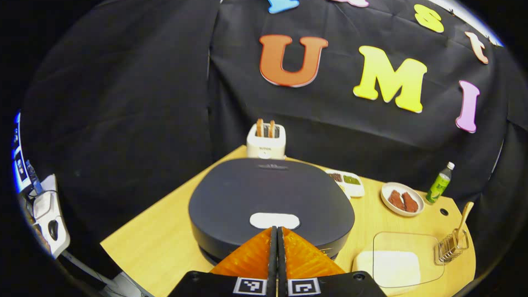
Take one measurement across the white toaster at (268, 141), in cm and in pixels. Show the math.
Real size ≈ 13.4 cm
Endpoints: (247, 140), (285, 142)
Apparent size = √((285 - 247)² + (142 - 140)²) = 38 px
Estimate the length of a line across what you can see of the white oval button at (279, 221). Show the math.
Real size ≈ 6.8 cm
Endpoints: (249, 220), (300, 222)
Apparent size = √((300 - 249)² + (222 - 220)²) = 51 px
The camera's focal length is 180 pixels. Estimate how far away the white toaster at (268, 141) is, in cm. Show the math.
Depth = focal length × real size / apparent size = 180 × 13.4 / 38 = 63.5 cm
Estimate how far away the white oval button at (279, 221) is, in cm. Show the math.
Depth = focal length × real size / apparent size = 180 × 6.8 / 51 = 24.0 cm
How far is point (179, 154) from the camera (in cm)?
87.0
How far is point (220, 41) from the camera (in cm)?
72.6
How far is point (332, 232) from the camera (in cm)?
21.1
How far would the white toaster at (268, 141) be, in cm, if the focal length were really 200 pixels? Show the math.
Depth = focal length × real size / apparent size = 200 × 13.4 / 38 = 70.5 cm
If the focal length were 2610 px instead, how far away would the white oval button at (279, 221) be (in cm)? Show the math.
Depth = focal length × real size / apparent size = 2610 × 6.8 / 51 = 348.0 cm
